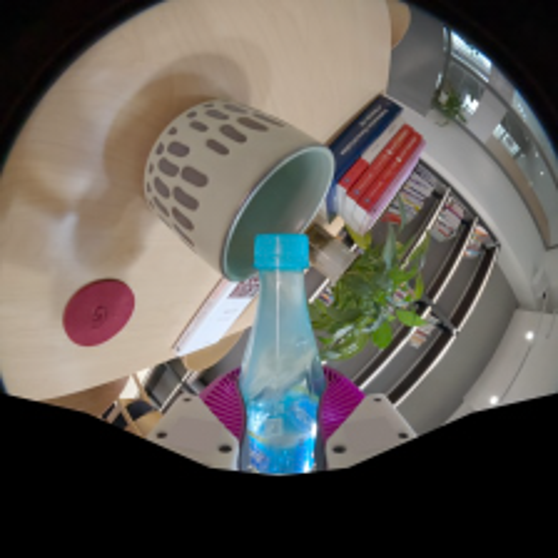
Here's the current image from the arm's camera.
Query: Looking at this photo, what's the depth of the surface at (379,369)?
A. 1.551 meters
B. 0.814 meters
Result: A.
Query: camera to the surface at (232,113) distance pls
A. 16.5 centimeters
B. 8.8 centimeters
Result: B.
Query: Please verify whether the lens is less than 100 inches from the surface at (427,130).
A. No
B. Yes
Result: B.
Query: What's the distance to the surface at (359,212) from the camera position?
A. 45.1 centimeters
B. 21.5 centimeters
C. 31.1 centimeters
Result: C.
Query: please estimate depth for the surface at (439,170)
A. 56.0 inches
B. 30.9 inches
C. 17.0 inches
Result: A.
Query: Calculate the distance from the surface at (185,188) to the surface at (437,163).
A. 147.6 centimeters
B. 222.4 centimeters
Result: B.
